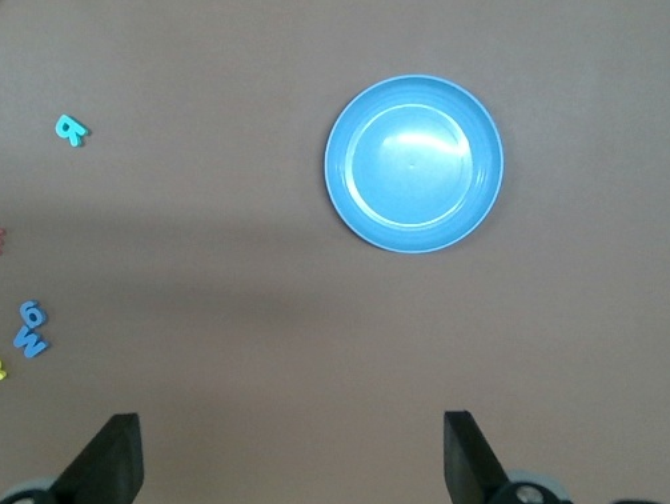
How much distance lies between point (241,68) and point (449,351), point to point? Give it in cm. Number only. 41.5
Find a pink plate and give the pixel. Not in the image.
